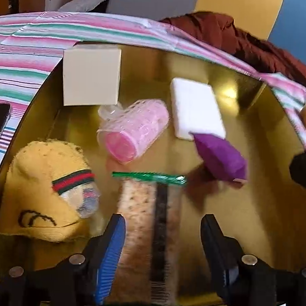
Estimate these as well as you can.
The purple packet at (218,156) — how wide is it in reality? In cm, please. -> 3.2 cm
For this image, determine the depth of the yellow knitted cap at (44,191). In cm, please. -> 10.9 cm
